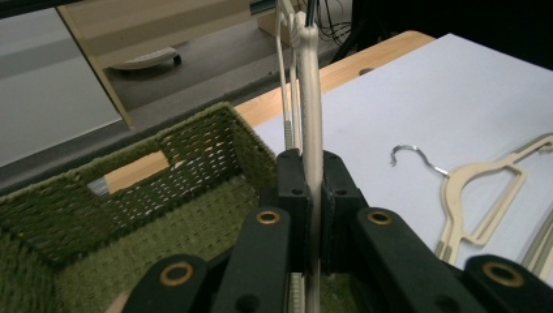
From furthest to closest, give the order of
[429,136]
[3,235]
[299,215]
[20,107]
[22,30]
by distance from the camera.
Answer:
[20,107], [22,30], [429,136], [3,235], [299,215]

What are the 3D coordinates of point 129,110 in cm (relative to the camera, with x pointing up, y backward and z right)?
(25.6, -154.9, -80.9)

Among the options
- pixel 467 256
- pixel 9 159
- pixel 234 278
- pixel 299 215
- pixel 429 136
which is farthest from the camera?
pixel 9 159

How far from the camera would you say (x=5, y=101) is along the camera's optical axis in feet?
3.516

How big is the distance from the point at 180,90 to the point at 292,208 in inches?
67.33

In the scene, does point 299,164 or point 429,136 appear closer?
point 299,164

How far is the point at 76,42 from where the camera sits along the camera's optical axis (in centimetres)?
110.2

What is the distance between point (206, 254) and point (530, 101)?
1.936 ft

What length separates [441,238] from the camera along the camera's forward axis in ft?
1.092

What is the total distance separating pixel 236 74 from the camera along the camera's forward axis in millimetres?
1726

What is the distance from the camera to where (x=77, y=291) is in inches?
12.30

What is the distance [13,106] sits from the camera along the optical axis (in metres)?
1.094

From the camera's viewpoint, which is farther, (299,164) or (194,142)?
(194,142)

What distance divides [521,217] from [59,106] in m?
1.512

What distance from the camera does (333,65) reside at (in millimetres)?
637

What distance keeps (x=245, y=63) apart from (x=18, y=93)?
3.734 feet

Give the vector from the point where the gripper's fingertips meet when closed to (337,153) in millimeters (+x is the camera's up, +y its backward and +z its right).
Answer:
(13, -321, 83)

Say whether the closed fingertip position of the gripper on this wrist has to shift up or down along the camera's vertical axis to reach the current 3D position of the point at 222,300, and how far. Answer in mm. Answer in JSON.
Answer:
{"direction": "down", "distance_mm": 17}

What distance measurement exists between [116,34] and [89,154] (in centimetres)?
56.1

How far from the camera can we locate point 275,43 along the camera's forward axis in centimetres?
197.0

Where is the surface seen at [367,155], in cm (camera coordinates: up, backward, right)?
(0.1, -42.8, 13.6)

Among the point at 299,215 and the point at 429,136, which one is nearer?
the point at 299,215

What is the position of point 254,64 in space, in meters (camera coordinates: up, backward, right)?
(0.584, -1.793, -0.139)

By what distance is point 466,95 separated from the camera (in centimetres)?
51.2

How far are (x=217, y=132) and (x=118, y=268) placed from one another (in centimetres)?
19.6

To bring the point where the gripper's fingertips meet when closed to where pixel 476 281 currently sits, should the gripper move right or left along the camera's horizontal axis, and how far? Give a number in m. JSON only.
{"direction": "right", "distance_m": 0.030}

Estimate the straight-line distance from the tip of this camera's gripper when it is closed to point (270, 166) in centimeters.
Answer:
17.9
